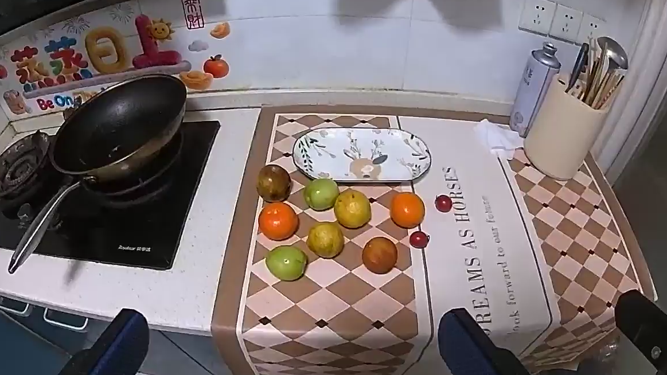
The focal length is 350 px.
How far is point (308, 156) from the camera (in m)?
0.702
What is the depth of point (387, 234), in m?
0.584
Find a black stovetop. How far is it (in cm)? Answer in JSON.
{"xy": [141, 235], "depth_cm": 60.8}
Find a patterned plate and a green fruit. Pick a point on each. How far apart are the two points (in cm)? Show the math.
Patterned plate: pixel (346, 156), depth: about 70.1 cm
Green fruit: pixel (285, 262), depth: about 51.8 cm
Gap in the image plane: about 22.0 cm
Depth gap = 70.1 - 51.8 = 18.3 cm
Total distance = sqrt(gap in the image plane^2 + depth gap^2) = sqrt(22.0^2 + 18.3^2) = 28.6 cm
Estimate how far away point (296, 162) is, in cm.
66.9
